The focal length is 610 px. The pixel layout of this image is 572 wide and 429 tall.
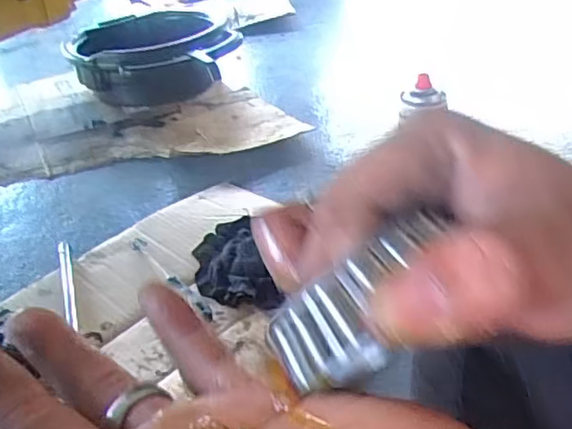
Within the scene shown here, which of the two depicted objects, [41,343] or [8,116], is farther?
[8,116]

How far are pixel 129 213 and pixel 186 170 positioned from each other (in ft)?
0.399

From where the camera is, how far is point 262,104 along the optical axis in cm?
128.9

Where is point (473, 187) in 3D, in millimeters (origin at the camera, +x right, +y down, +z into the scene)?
(52, -7, 167)

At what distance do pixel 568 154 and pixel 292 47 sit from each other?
0.875m

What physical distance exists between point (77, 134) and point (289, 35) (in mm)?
723

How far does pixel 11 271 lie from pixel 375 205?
0.851m

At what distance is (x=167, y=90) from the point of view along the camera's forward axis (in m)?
1.299

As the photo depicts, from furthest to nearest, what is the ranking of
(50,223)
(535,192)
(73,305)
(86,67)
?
(86,67) → (50,223) → (73,305) → (535,192)

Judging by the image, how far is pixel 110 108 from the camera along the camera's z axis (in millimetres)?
1348

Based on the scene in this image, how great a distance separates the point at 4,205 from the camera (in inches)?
41.69

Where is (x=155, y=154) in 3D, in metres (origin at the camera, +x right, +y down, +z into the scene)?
(-0.249, -0.114, 1.158)

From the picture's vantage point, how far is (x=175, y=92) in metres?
1.306

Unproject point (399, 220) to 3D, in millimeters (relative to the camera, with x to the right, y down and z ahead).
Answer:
(31, 2, 165)

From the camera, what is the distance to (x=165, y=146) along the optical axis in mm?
1176

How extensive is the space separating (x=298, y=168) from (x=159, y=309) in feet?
2.853

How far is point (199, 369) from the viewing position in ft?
0.615

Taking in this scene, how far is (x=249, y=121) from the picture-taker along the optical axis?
120.9 cm

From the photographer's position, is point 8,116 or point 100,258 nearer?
point 100,258

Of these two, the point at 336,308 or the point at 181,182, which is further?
the point at 181,182

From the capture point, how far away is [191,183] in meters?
1.049

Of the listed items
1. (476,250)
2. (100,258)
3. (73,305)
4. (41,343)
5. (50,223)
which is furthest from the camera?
(50,223)

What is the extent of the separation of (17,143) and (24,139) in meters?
0.019
